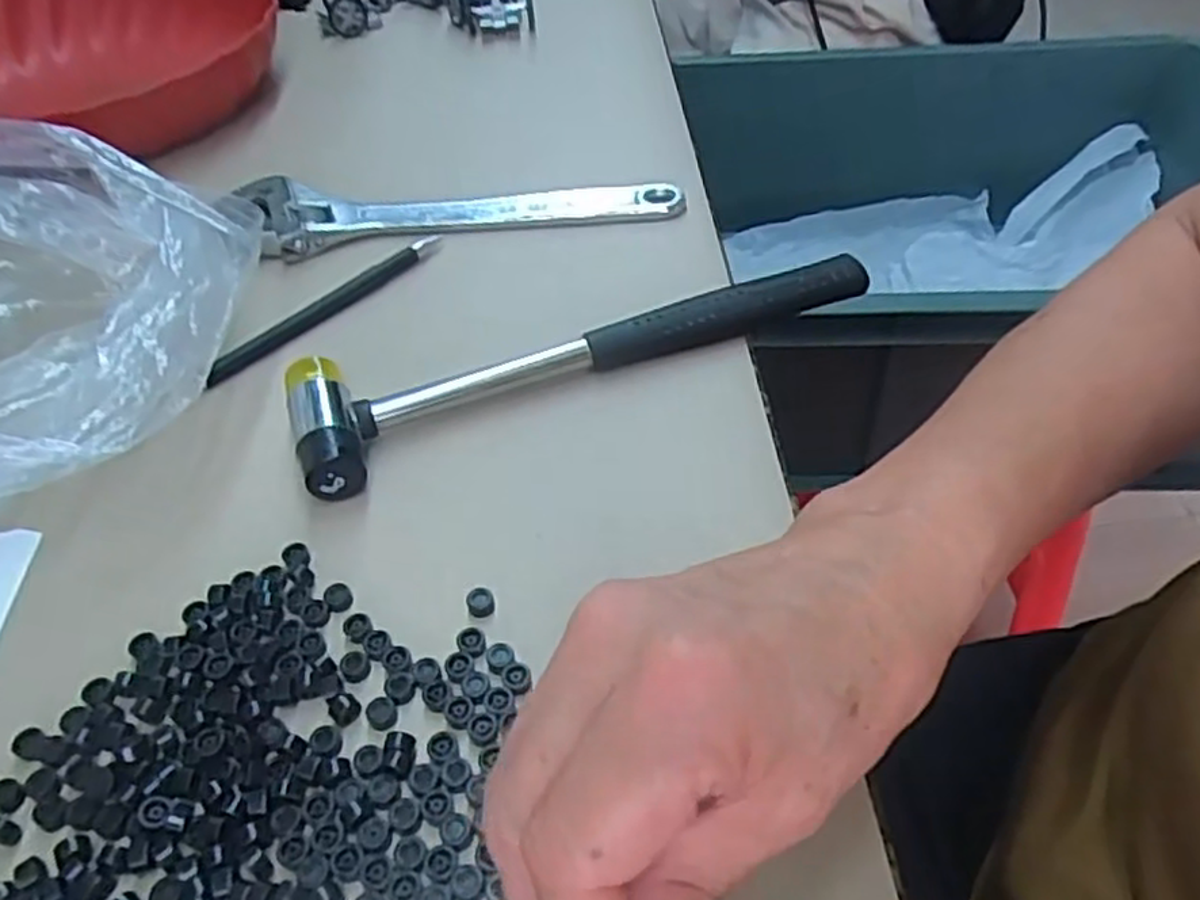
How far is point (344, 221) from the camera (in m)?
0.450
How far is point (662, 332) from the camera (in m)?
0.358
